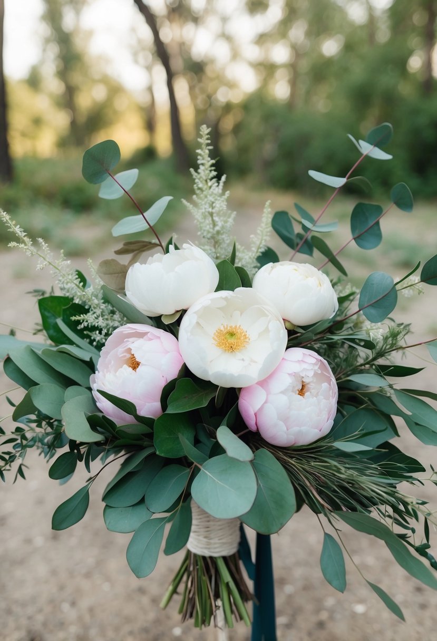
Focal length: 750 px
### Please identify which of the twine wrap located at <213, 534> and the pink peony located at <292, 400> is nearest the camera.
The pink peony.

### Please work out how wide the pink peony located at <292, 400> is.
86 mm.

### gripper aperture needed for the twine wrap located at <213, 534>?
47 mm.

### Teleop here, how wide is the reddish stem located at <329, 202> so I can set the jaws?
3 mm.

